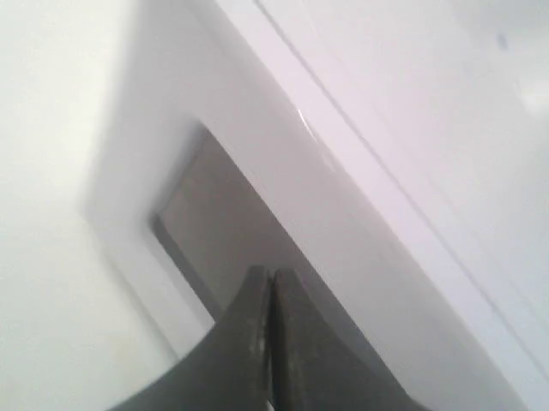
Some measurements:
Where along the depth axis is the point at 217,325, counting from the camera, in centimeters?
Close to 8.4 cm.
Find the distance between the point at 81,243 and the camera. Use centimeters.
36.9 cm.
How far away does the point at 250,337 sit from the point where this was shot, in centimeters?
It's about 8.0 cm away.
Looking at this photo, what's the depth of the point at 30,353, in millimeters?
Looks like 312 mm.
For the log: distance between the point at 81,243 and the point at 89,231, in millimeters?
Roughly 13 mm.
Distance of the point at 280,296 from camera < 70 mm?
no
